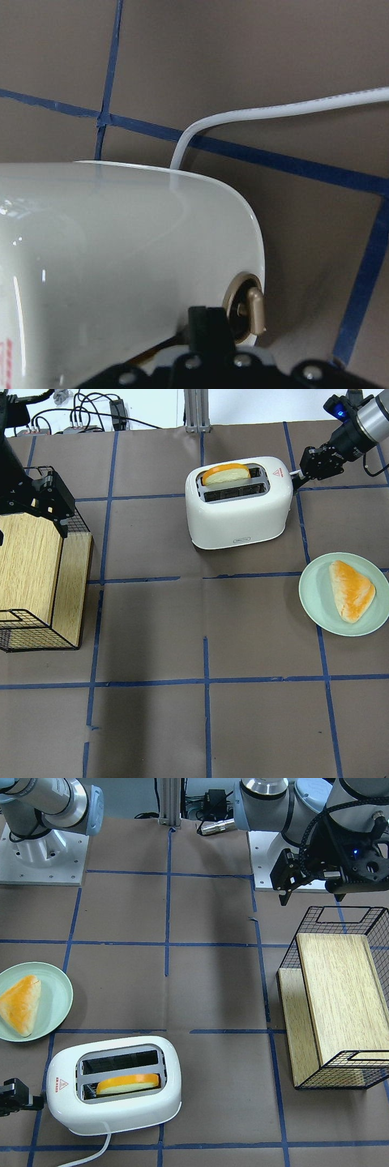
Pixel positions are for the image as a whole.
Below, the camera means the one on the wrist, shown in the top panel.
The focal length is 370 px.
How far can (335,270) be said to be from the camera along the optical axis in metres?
0.218

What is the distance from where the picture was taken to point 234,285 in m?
0.199

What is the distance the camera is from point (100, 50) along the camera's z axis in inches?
13.12

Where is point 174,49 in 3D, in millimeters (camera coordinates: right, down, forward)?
(-15, -109, 282)

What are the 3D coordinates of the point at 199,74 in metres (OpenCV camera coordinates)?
(0.003, -0.086, 0.269)

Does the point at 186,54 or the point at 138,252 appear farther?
the point at 186,54

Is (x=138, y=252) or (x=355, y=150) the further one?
(x=355, y=150)

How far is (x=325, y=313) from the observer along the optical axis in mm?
223

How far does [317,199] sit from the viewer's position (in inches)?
8.75

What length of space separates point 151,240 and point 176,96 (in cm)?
15.0

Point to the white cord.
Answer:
(283, 113)

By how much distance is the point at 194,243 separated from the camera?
0.184 m

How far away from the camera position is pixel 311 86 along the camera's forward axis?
8.69 inches

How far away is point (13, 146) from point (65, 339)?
0.370m

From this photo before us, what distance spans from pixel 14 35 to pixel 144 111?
9.28 inches

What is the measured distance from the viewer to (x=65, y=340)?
0.426ft

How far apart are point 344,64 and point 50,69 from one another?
29.6 centimetres

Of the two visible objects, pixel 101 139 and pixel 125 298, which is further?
pixel 101 139
